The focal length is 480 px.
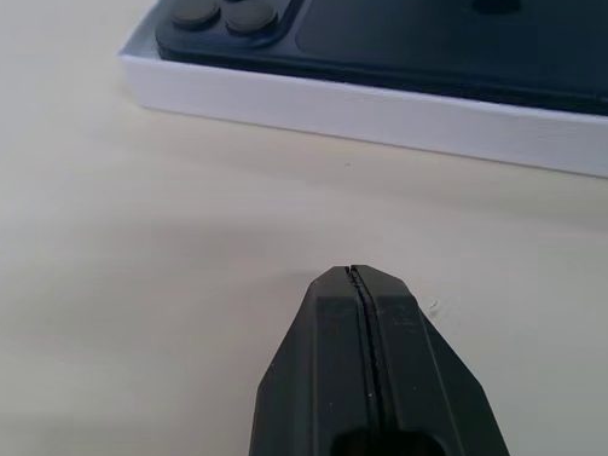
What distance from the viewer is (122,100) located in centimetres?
15.9

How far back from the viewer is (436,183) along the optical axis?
12.6 cm

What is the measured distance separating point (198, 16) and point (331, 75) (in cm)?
4.4

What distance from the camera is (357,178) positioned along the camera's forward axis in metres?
0.131

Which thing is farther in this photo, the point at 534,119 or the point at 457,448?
the point at 534,119

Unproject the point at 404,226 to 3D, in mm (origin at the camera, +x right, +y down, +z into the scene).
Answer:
(24, 0, 115)

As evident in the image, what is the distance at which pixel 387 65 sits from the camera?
12.3 cm

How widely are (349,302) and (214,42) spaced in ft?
0.310

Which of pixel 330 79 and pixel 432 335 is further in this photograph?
pixel 330 79

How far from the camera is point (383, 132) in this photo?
132 millimetres

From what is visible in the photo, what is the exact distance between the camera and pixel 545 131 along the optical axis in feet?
0.381

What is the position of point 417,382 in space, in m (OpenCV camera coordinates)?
(0.015, 0.020, 0.061)

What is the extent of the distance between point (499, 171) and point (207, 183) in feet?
0.262

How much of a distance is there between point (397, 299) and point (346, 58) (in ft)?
0.248

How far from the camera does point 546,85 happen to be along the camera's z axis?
0.114 meters

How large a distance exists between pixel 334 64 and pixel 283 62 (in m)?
0.014

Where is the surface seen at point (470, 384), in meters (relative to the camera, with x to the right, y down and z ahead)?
(0.023, 0.021, 0.063)

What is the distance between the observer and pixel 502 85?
0.115 m

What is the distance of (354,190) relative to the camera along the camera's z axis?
12.7 centimetres
